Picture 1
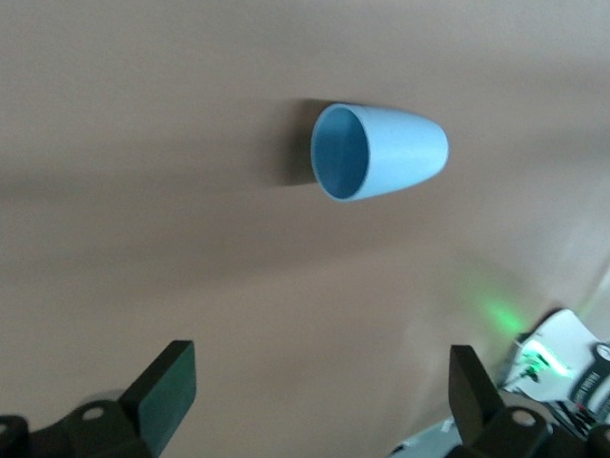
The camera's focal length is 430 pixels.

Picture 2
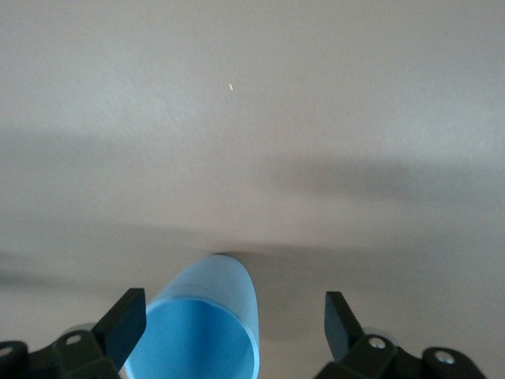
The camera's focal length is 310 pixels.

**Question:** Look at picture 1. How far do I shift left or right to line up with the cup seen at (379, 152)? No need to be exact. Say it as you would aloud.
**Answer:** Right: thirty-two millimetres

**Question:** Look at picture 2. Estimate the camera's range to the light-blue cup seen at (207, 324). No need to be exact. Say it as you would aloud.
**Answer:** Two hundred fifty-four millimetres

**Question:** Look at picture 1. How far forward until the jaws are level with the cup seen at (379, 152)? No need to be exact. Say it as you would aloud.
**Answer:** One hundred sixty-nine millimetres

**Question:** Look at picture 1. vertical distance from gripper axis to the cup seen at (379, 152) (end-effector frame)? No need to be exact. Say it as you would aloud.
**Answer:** Up: eighty-seven millimetres

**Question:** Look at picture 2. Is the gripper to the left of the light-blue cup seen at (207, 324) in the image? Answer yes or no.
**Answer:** No

